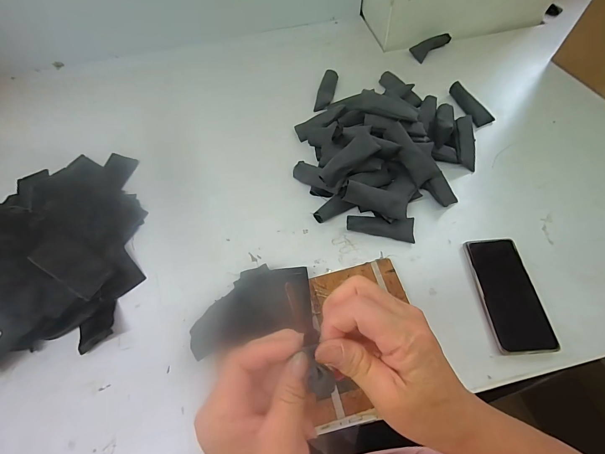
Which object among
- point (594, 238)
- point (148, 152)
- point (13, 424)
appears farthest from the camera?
point (148, 152)

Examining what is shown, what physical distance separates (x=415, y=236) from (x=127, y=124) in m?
0.624

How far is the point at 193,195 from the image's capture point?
0.560 m

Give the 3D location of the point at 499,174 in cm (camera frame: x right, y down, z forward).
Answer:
(34.9, -9.4, 55.2)

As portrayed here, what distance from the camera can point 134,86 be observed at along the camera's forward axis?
0.706 meters

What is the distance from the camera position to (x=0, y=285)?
451 millimetres

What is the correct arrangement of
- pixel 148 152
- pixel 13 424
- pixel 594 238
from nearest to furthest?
pixel 13 424
pixel 594 238
pixel 148 152

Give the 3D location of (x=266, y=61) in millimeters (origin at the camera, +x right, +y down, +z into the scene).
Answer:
(-85, -389, 732)

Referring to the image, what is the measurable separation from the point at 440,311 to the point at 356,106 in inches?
14.28

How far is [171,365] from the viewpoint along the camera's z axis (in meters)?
0.417

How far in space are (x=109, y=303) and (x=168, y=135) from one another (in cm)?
35.7

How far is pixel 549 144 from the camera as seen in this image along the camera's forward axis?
57.2 centimetres

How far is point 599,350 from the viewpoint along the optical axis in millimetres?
412

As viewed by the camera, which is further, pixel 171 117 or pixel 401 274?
pixel 171 117

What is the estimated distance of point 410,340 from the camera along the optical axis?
6.82 inches

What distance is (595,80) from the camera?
64.0cm

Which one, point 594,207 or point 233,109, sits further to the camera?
point 233,109

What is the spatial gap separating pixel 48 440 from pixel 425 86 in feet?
2.846

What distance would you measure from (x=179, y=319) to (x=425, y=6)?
794 mm

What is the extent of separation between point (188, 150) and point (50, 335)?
0.374m

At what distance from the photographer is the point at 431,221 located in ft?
1.669

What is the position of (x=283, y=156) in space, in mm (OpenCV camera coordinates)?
(-36, -134, 588)

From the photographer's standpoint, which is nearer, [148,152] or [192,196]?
[192,196]
